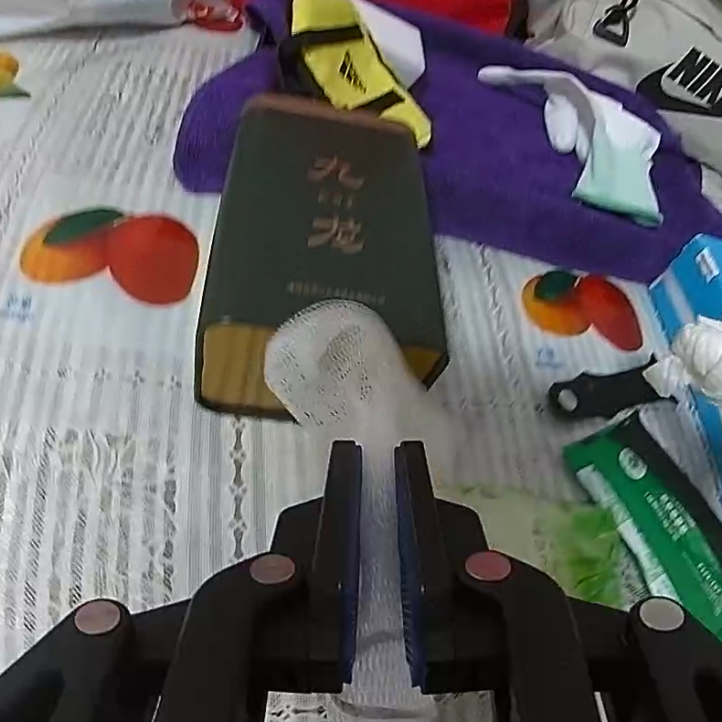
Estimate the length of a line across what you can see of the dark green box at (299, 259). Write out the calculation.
True size ~ 7.7 cm
Opposite edges: (210, 247), (439, 280)
Size in the image = sqrt((439 - 210)**2 + (280 - 247)**2) = 231 px
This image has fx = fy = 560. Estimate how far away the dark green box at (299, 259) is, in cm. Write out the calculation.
Distance from the camera = focal length * true size / size in the image = 560 * 7.7 / 231 = 18.7 cm
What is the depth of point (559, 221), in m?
0.29
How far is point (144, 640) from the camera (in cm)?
6.6
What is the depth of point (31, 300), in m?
0.20
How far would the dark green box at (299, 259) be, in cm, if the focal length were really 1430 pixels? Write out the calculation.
Distance from the camera = focal length * true size / size in the image = 1430 * 7.7 / 231 = 47.7 cm
